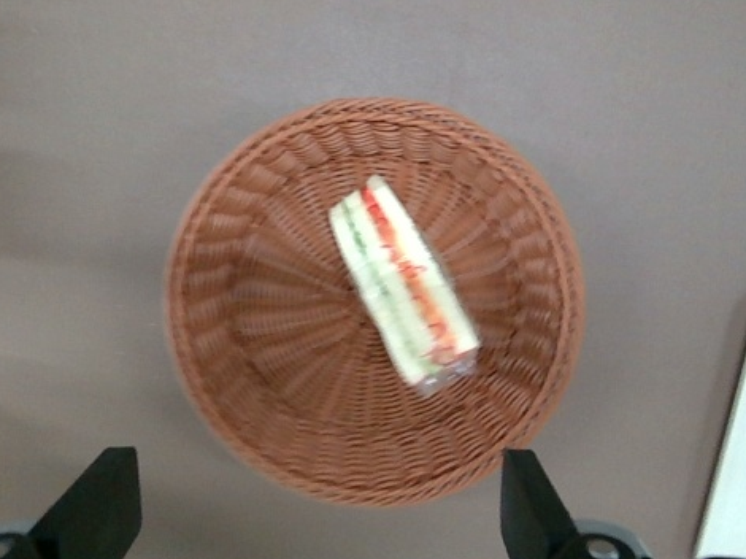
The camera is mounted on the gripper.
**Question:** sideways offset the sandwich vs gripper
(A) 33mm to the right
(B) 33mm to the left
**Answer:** (A) 33mm to the right

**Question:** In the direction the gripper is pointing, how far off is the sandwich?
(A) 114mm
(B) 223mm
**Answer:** (B) 223mm

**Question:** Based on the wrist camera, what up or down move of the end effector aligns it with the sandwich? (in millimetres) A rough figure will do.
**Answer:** 3mm up

